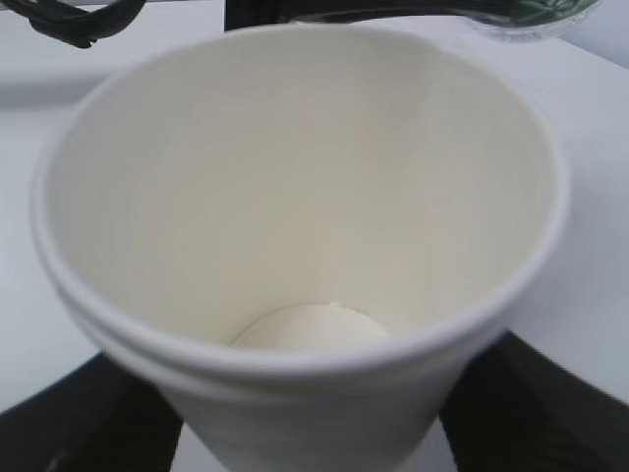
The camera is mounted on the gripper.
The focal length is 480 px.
Operator: What distance separates the surface at [599, 62] from the camera? (Unit: mm) Roughly is fine.
Robot: 446 millimeters, roughly.
Operator: For this image, is the camera closer to the surface at [7, 102] or not, when compared with the surface at [568, 387]?
Robot: nope
Operator: Which has the lower depth value, the surface at [609, 339] or the surface at [608, 59]?
Robot: The surface at [609, 339] is closer.
